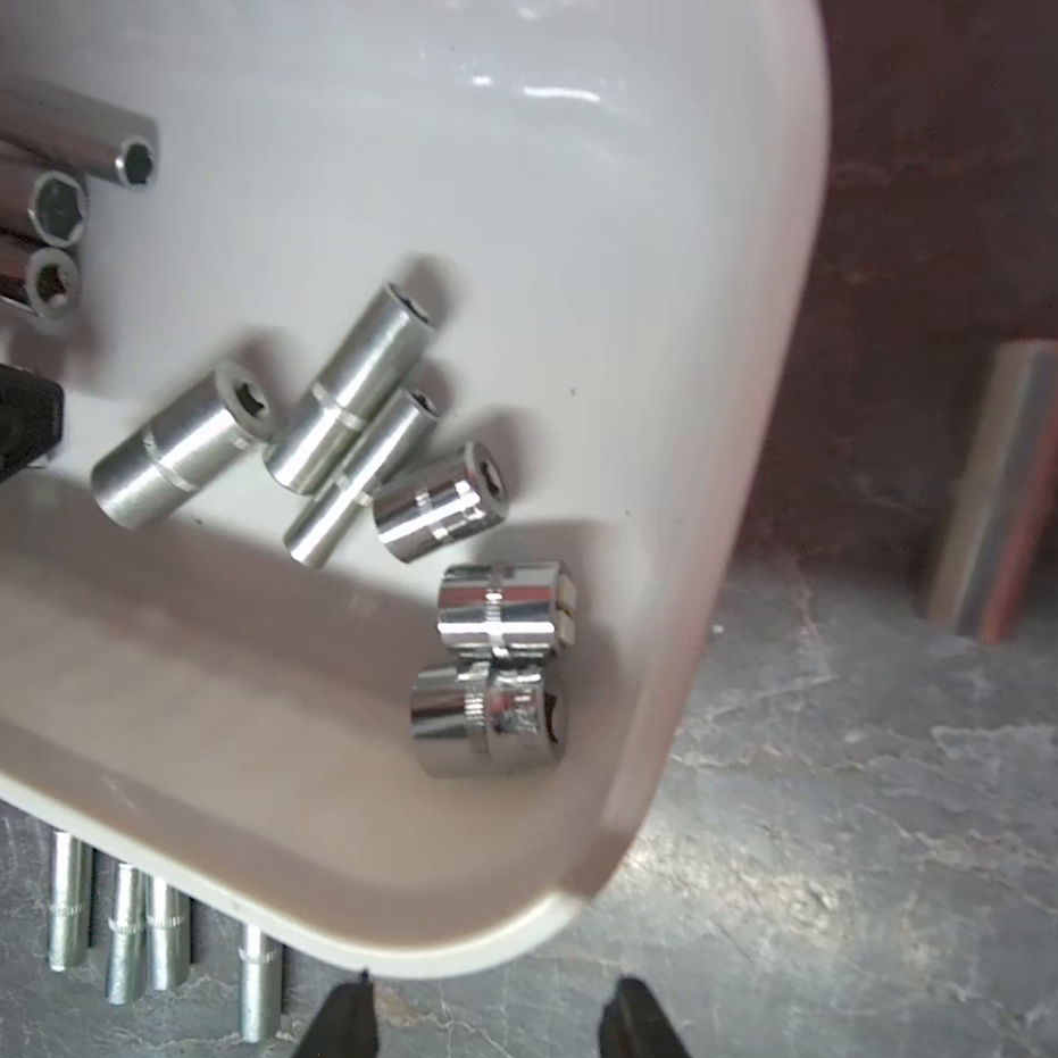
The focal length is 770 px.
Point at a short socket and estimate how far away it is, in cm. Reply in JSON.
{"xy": [222, 421], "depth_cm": 18.2}
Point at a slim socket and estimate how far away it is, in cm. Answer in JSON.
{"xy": [403, 425], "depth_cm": 17.2}
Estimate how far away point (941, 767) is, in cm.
15.5
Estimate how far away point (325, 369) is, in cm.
17.5
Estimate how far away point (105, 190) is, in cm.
19.8
